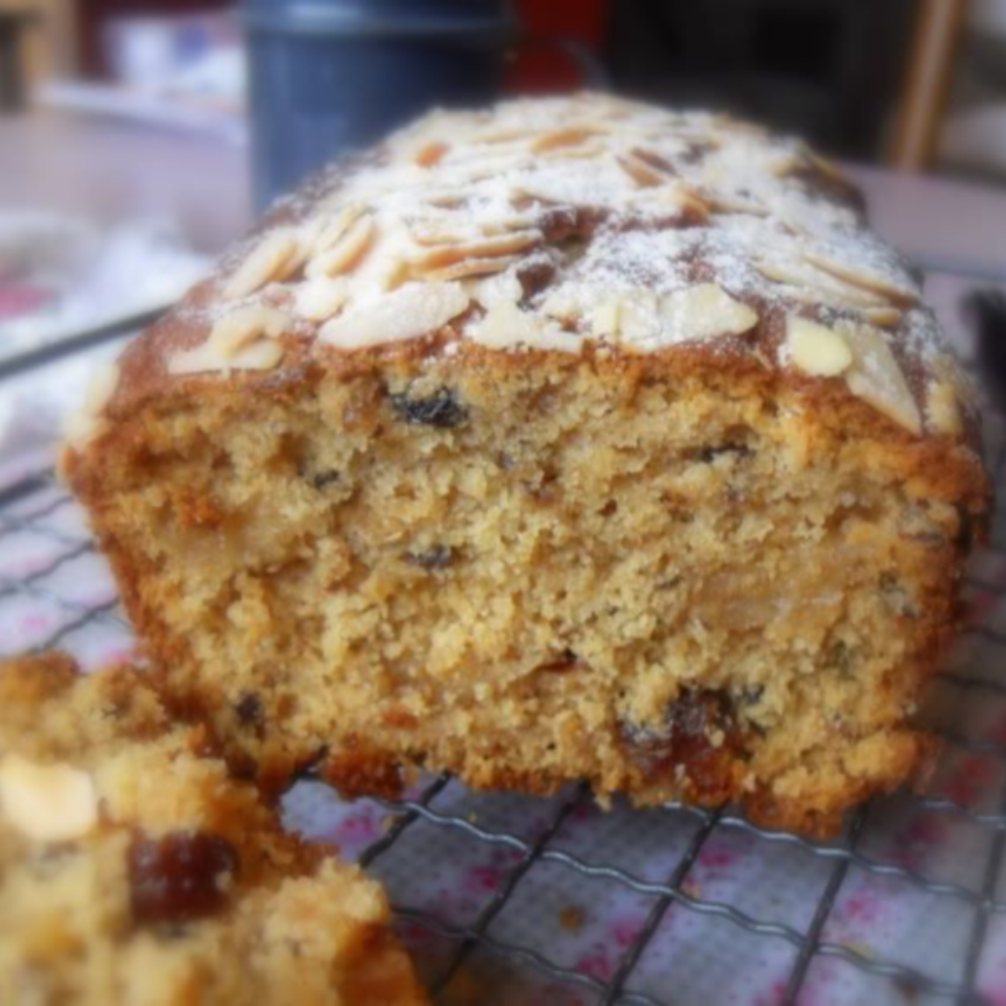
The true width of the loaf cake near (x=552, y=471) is 11.4 cm.
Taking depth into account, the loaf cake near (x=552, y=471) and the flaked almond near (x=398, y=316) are 2.7 cm apart.
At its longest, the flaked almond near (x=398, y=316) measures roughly 1.8 cm.
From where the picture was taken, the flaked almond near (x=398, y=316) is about 24.0 cm away.
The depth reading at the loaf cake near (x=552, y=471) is 24.6 cm.
